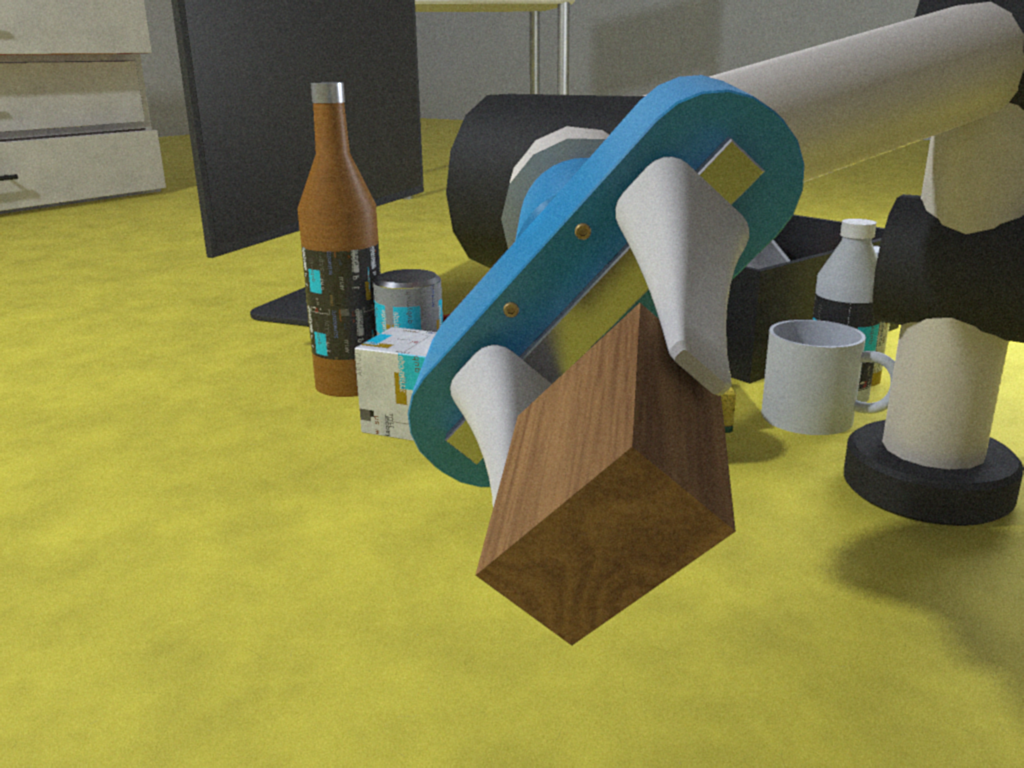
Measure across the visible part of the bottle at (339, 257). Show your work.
True size ≈ 30.1 cm
Opposite edges: (328, 83), (349, 396)
Size in the image = √((349 - 328)² + (396 - 83)²) = 314 px
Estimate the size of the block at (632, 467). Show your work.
True size ≈ 6.2 cm
Opposite edges: (499, 591), (712, 394)
Size in the image = √((712 - 499)² + (591 - 394)²) = 290 px
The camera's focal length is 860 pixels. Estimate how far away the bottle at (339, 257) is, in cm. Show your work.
Depth = focal length × true size / size in the image = 860 × 30.1 / 314 = 82.4 cm
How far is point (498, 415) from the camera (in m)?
0.24
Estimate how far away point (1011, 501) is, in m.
0.63
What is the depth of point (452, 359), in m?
0.29
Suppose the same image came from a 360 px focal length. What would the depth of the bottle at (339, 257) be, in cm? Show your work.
Depth = focal length × true size / size in the image = 360 × 30.1 / 314 = 34.5 cm
